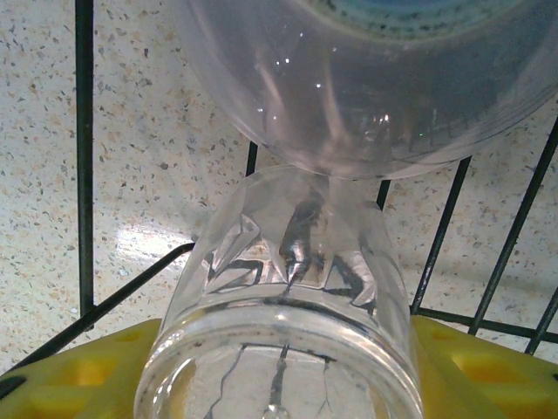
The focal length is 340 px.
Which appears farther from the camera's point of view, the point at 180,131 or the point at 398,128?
the point at 180,131

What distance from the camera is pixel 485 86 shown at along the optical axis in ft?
0.206

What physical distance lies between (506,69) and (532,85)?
0.036 ft

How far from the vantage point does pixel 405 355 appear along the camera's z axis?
0.067m

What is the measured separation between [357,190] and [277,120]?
0.072 metres

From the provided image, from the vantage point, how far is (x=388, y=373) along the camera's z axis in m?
0.063

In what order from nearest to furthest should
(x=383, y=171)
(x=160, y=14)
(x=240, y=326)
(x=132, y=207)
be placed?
(x=240, y=326) < (x=383, y=171) < (x=160, y=14) < (x=132, y=207)

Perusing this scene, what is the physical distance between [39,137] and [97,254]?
0.062 metres

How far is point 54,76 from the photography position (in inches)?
5.93

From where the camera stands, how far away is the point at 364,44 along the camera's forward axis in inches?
2.19

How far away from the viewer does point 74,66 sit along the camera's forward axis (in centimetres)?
14.8

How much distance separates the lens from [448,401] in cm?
7.1

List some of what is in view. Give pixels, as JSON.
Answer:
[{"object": "clear glass tumbler", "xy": [279, 332]}]

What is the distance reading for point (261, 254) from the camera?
0.253 ft

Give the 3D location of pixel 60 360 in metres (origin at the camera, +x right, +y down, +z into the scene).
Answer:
(-0.046, 0.031, 0.071)

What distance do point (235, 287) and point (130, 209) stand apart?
0.117m

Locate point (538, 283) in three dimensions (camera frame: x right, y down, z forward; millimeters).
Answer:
(118, 32, 154)

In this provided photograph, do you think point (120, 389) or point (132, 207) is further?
point (132, 207)
